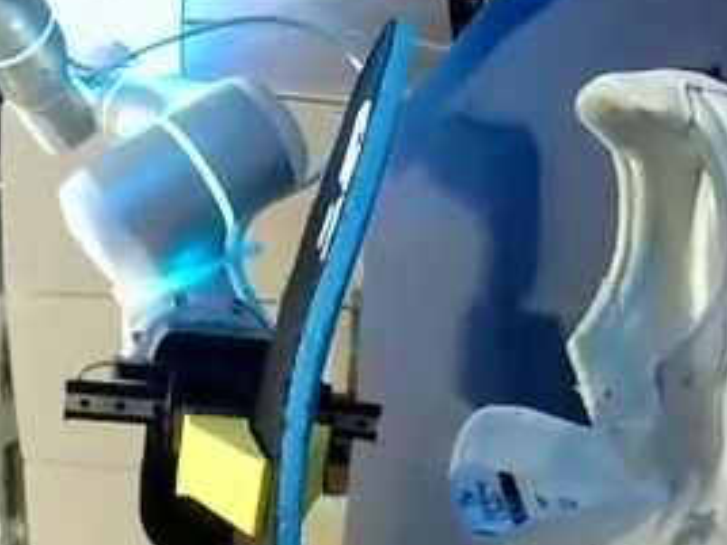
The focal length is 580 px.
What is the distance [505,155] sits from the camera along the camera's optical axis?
528 mm

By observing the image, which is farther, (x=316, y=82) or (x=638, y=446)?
(x=316, y=82)

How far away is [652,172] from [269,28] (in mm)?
2173

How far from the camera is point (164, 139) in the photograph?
36.9 cm

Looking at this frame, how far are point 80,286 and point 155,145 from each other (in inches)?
76.57

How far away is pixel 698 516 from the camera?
0.550 feet

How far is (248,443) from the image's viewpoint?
0.154 m

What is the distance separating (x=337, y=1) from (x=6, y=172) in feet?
5.000

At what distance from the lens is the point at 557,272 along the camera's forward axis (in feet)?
1.431

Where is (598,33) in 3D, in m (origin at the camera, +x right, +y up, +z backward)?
(0.182, 0.182, -0.379)

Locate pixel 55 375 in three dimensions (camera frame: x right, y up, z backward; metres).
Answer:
(-1.249, -0.396, -2.071)

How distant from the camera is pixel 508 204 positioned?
0.521m

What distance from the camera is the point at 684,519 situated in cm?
16.8

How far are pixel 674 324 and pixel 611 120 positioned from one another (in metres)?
0.094

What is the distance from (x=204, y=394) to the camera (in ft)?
0.698

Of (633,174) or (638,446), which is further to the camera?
(633,174)

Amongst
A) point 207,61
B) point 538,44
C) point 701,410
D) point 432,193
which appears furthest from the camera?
point 207,61

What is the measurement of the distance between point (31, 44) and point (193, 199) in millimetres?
300

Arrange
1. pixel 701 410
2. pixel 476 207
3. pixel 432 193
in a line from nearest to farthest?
pixel 701 410, pixel 476 207, pixel 432 193

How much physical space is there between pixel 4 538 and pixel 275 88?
6900 mm

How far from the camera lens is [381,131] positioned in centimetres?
12.3

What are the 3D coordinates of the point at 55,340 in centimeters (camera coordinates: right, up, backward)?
(-122.7, -24.5, -205.4)

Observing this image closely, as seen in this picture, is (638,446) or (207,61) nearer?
(638,446)
